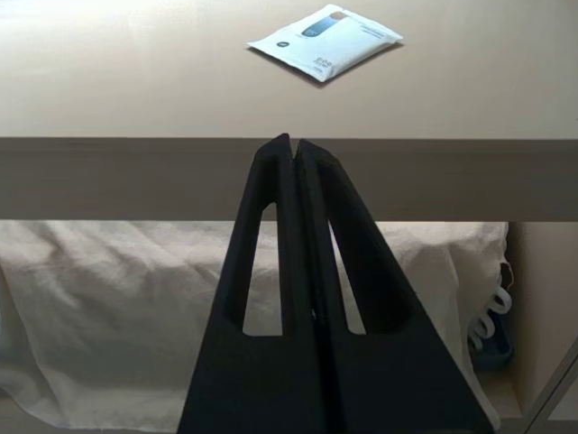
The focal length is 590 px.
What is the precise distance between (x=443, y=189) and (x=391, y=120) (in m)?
0.076

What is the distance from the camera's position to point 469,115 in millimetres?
498

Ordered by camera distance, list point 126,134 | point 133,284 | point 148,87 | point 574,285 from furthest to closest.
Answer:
point 133,284, point 574,285, point 148,87, point 126,134

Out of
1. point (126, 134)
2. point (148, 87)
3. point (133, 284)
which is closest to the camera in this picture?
point (126, 134)

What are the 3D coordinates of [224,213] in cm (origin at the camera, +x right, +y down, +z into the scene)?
(-5.8, -0.4, 51.9)

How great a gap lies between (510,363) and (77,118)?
0.691m

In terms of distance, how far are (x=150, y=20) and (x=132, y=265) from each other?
1.097ft

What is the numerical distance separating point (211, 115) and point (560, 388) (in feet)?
1.950

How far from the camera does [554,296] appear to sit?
75.3 cm

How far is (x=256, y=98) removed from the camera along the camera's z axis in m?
0.504

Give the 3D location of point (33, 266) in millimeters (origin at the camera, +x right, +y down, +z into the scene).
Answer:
(-344, 67, 769)

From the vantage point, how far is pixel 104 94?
50.3cm

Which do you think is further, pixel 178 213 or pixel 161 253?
pixel 161 253

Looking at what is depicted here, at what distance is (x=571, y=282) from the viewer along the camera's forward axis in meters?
0.715

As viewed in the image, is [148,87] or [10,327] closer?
[148,87]

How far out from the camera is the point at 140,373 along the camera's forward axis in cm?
83.1

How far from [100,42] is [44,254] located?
0.342 meters

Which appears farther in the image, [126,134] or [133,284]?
[133,284]

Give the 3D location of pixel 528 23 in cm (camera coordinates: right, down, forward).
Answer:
(25.0, -20.4, 62.4)

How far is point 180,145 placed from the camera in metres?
0.466

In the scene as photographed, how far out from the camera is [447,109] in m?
0.503

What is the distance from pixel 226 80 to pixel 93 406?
53.3 cm

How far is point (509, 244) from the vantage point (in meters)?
0.853
